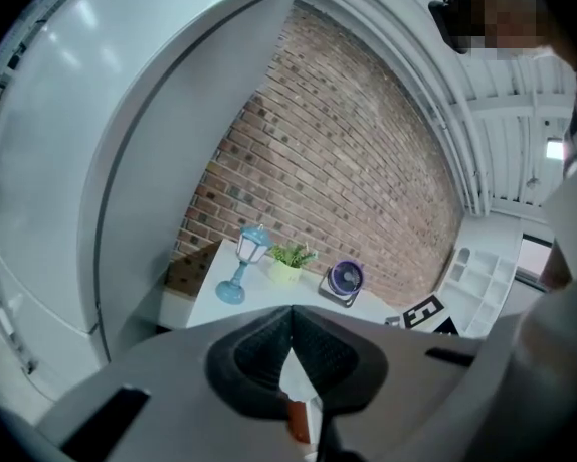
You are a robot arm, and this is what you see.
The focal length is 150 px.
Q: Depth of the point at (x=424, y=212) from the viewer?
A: 122.8 cm
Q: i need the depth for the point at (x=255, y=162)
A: 68.2 cm
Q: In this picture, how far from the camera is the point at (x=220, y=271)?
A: 42.7 cm
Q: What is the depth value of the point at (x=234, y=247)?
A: 67.8 cm
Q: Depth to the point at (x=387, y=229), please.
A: 107.3 cm
